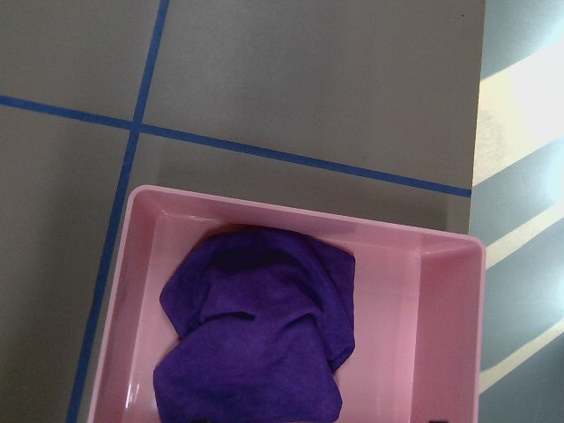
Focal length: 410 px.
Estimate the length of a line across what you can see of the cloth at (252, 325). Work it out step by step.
Actual size ≈ 18.4 cm
Edges: (173, 325), (352, 325)
Size in the image = 352 − 173 = 179 px
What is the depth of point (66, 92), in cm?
43.4
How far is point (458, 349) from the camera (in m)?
0.387
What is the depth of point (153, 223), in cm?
41.6
